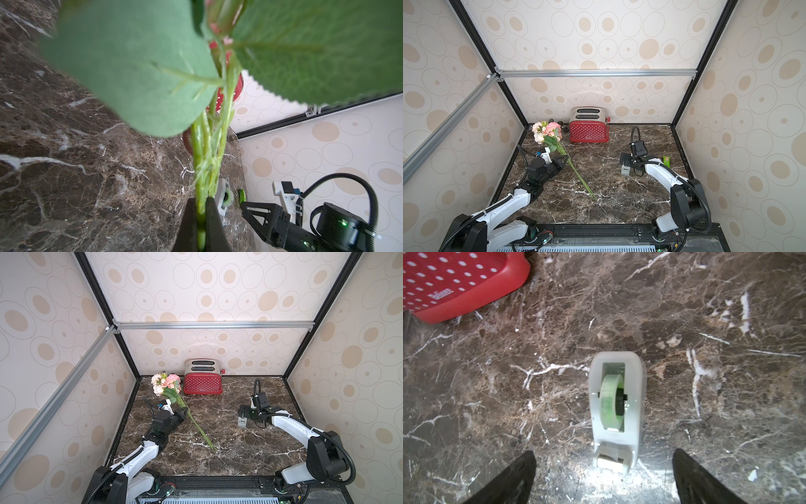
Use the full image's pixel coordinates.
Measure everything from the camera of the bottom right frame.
<question>Tell me the up/down offset of the tape dispenser seen at x=618, y=405 relative to the end effector's line of sight in the wrist image.</question>
<answer>Up by 0.9 centimeters.</answer>
<question>Horizontal alignment with the tape dispenser seen at x=618, y=405 requires moving which way, left or right?</question>
<answer>Right.</answer>
<question>Quick check: fingertips to the tape dispenser seen at x=618, y=405, along the approach axis, how far?</question>
<answer>4.3 centimeters.</answer>
